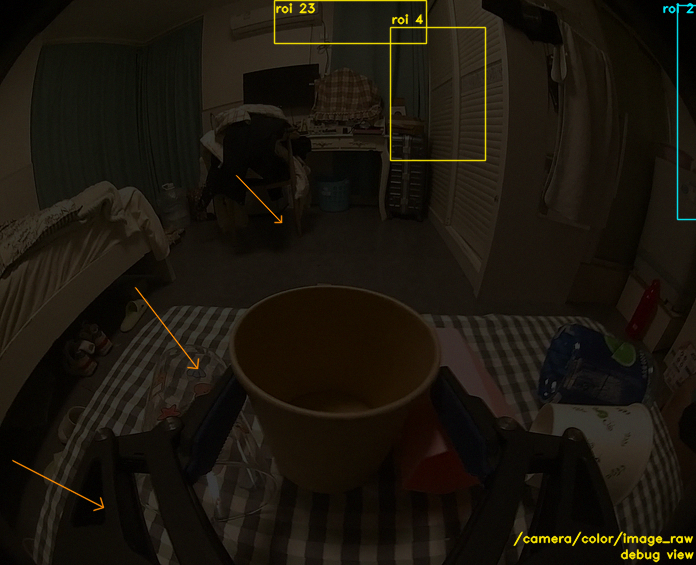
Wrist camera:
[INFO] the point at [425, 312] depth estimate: 1.092 m
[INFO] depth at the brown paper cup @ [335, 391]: 0.164 m
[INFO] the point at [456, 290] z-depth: 1.225 m
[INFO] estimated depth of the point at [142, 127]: 2.049 m
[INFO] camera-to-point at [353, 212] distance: 2.264 m
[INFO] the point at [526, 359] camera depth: 0.198 m
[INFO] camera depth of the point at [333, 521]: 0.107 m
